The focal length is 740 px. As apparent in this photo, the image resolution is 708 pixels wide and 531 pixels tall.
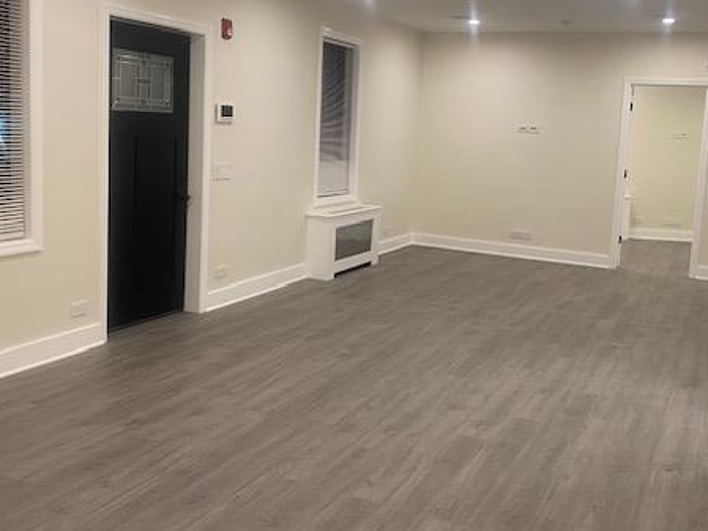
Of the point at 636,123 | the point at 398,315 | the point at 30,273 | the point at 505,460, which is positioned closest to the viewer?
the point at 505,460

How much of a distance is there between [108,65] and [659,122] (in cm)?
842

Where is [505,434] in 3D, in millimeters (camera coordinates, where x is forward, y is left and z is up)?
(3740, -756, -839)

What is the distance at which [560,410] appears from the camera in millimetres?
4078

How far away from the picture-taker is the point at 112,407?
387cm

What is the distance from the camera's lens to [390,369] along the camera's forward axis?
464cm

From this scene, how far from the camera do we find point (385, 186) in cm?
870

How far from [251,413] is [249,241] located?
261 cm

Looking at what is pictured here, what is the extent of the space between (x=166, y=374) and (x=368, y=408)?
1.24 m

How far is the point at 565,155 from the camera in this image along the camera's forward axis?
8553mm

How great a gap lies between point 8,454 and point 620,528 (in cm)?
256

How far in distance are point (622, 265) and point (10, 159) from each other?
6.76 metres

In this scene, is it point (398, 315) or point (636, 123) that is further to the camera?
point (636, 123)

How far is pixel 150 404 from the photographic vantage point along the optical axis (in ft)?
12.9

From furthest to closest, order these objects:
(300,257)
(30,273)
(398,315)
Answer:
(300,257)
(398,315)
(30,273)

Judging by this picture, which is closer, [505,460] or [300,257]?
[505,460]

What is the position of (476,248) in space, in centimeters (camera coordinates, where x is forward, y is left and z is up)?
(925, -154, 22)

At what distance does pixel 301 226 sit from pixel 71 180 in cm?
278

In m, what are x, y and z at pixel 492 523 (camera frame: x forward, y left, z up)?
(2.89, -0.53, -0.99)

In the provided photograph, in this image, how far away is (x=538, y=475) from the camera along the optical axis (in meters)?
3.31

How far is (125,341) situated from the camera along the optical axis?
16.3 feet

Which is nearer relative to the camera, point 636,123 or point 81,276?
point 81,276

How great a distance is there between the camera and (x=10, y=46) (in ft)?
13.3
